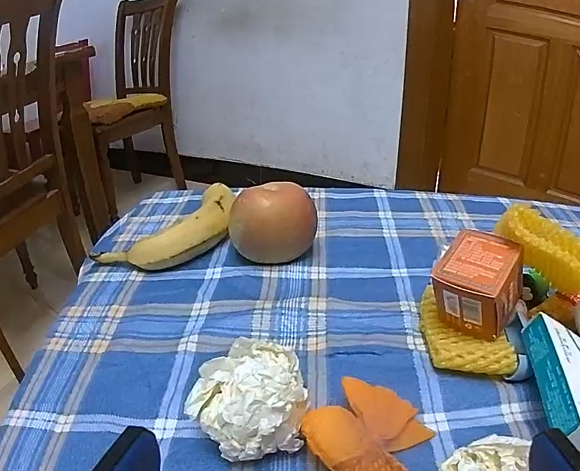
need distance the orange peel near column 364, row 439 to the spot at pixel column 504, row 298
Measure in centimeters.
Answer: 12.3 centimeters
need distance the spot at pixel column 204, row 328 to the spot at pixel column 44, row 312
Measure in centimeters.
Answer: 123.3 centimeters
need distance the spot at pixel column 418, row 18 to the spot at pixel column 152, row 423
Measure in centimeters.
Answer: 138.9 centimeters
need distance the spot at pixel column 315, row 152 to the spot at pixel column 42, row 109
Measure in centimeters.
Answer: 103.8 centimeters
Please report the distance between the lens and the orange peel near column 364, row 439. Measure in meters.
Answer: 0.178 meters
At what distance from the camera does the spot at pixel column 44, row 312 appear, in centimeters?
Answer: 125.8 centimeters
